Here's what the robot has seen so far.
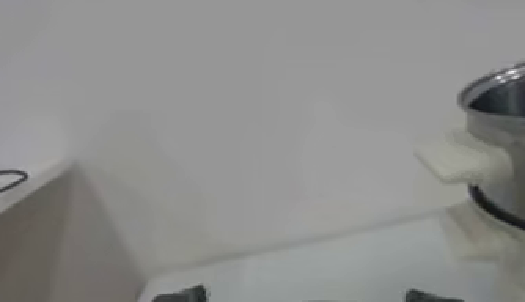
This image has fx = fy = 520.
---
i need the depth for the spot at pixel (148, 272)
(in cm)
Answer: Maybe 79.0 cm.
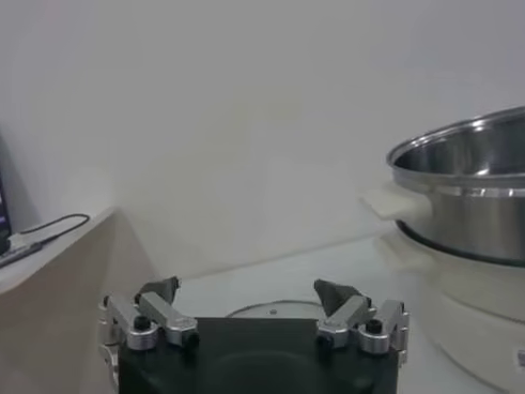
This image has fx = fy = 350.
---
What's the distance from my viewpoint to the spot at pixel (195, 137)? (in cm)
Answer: 70.1 cm from the camera.
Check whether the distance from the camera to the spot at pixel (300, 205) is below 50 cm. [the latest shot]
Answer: No.
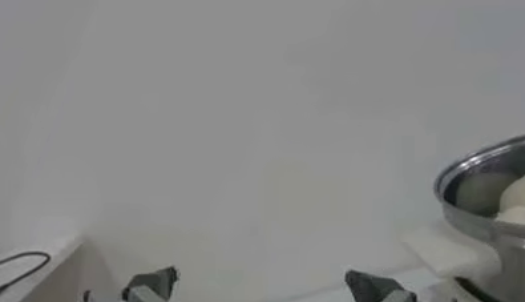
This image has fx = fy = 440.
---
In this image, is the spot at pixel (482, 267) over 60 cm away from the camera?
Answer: No.
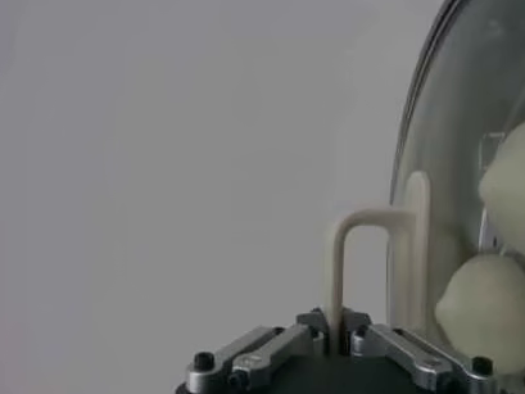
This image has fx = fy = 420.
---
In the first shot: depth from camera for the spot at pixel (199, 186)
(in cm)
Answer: Maybe 75.0 cm.
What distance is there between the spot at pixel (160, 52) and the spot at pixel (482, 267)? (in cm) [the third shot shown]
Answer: Estimated: 53.7 cm.
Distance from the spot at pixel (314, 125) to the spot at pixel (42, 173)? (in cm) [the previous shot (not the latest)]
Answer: That's roughly 45.0 cm.
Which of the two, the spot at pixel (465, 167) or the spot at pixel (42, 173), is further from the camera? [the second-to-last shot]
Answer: I'd go with the spot at pixel (42, 173).
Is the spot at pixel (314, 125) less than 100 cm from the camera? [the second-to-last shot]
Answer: Yes.
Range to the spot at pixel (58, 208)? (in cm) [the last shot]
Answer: 54.7 cm, roughly.
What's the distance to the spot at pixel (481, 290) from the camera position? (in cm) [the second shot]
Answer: It's about 32.4 cm away.
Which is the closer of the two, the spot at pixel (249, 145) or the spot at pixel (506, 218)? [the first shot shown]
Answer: The spot at pixel (506, 218) is closer to the camera.
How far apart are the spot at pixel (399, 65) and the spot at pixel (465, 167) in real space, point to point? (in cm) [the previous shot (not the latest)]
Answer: Approximately 24.9 cm.
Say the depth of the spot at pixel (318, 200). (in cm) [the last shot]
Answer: 51.9 cm, roughly.
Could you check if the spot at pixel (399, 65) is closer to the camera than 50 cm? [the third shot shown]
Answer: No.
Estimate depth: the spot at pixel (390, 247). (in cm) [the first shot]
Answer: Around 65.6 cm.
